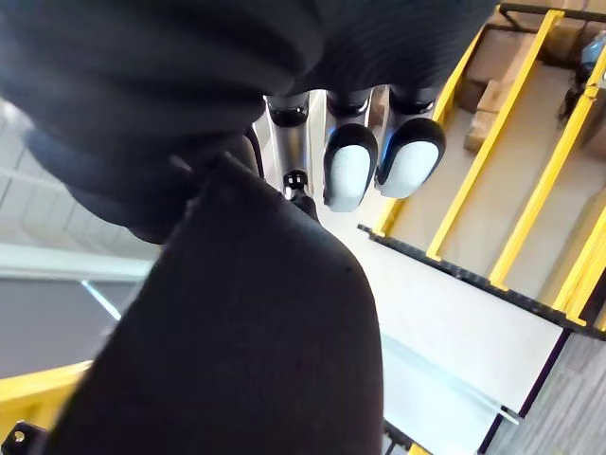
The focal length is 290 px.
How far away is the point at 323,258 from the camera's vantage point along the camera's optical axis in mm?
65

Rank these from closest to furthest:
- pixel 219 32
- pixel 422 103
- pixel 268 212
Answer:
pixel 219 32, pixel 268 212, pixel 422 103

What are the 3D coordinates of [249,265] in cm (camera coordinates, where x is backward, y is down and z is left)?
(-5.5, 0.5, 0.9)

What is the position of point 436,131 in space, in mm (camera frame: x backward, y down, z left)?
(-107, -39, -52)

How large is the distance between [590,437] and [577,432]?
11.9 cm

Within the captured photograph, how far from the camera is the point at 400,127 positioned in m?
0.099

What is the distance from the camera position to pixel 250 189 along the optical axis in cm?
6.0

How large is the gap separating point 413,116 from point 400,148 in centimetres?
1.1

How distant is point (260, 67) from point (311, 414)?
60 millimetres

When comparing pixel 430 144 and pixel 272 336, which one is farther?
pixel 430 144

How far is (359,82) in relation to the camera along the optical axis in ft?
0.211

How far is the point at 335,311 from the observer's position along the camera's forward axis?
62mm

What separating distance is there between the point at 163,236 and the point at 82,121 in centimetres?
3.1

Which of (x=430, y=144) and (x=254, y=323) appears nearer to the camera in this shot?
(x=254, y=323)

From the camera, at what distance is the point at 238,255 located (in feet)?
0.180

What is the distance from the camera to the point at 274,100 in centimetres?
12.5

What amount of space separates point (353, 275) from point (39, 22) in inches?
2.70

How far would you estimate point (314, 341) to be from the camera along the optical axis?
0.188 feet

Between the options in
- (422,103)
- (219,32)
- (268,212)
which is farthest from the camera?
(422,103)

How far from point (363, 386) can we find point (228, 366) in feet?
0.099

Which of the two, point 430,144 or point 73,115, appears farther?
point 430,144

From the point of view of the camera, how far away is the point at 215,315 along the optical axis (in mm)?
48

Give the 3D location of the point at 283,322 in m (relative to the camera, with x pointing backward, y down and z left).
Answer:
(-0.054, 0.016, 0.002)
